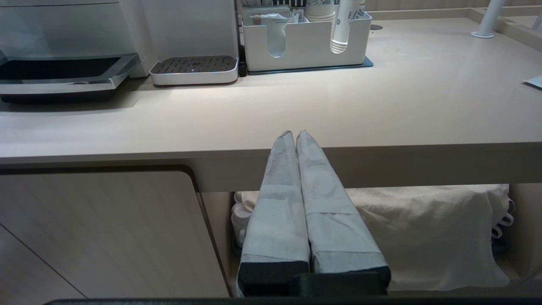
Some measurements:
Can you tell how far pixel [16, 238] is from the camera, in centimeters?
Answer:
Around 59.6 centimeters
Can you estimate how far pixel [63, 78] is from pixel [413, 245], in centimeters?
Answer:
Around 90.6 centimeters
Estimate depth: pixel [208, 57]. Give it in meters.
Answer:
Around 0.651 meters
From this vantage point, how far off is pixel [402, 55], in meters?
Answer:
Around 0.702 meters
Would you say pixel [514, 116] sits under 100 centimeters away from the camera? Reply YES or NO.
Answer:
YES
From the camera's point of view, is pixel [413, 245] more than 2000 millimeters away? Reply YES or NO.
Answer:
NO
